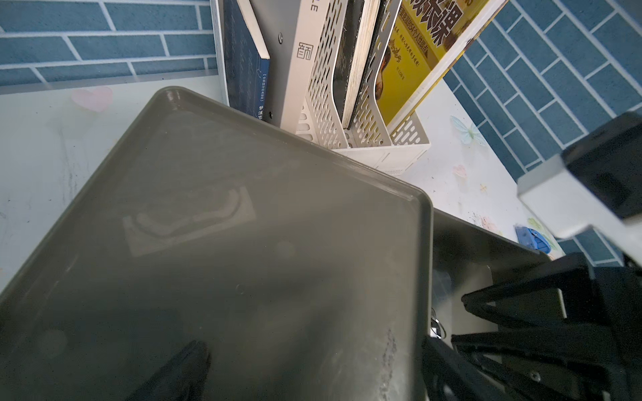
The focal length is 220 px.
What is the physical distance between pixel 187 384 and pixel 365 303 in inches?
3.63

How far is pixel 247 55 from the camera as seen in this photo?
241mm

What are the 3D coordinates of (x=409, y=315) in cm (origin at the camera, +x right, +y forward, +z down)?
(5.8, 13.6, 5.7)

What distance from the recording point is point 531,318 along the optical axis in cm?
14.7

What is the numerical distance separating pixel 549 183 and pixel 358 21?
27.9 centimetres

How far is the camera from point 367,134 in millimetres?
425

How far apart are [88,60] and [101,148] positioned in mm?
155

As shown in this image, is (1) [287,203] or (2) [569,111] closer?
(1) [287,203]

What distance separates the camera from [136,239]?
11.4cm

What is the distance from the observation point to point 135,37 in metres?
0.37

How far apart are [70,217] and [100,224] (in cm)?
1.1

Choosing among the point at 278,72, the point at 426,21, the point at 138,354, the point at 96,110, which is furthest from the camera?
the point at 96,110

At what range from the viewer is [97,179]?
4.46 inches

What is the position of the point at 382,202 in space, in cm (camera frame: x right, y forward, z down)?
(4.8, 15.9, -0.8)

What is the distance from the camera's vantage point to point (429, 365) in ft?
0.28

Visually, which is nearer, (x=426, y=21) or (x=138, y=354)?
(x=138, y=354)

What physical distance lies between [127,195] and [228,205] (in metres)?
0.05

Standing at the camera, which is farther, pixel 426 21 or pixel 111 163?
pixel 426 21

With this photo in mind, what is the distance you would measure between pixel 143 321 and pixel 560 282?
0.25 metres

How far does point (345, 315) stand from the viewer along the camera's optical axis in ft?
0.41

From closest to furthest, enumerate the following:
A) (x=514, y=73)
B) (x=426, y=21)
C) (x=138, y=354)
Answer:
(x=138, y=354), (x=426, y=21), (x=514, y=73)

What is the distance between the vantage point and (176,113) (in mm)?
144

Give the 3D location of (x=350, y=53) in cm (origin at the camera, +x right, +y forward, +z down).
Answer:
(5.4, 33.1, -22.3)
